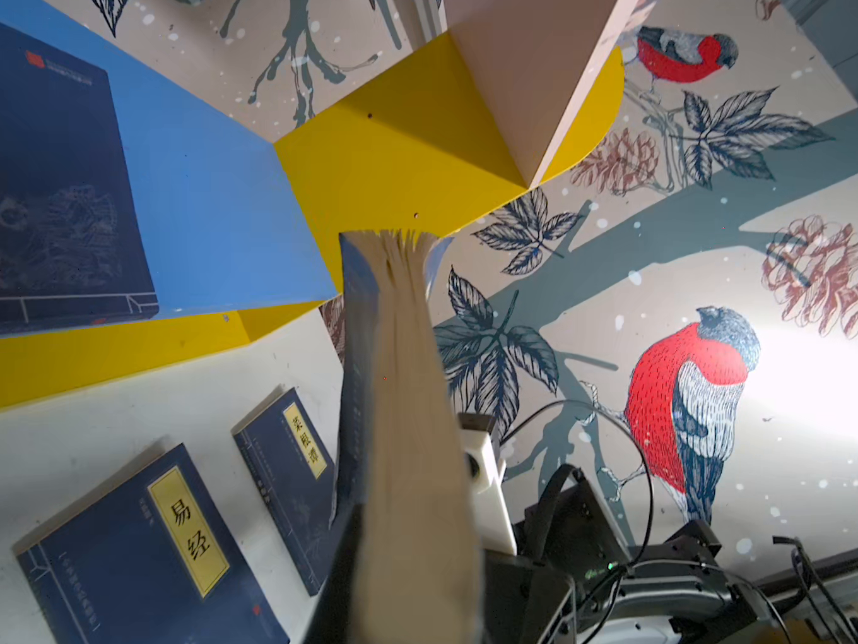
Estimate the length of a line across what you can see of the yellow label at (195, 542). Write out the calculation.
True size: about 9.3 cm
Endpoints: (161, 476), (216, 583)
Size in pixels = sqrt((216 - 161)^2 + (583 - 476)^2) = 120 px
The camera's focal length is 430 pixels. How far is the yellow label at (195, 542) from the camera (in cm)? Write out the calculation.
Distance from the camera = focal length * true size / size in pixels = 430 * 9.3 / 120 = 33.3 cm
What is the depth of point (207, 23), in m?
0.561
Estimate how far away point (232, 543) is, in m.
0.375
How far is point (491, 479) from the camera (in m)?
0.274
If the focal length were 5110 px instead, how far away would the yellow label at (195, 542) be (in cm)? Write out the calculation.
Distance from the camera = focal length * true size / size in pixels = 5110 * 9.3 / 120 = 396.0 cm
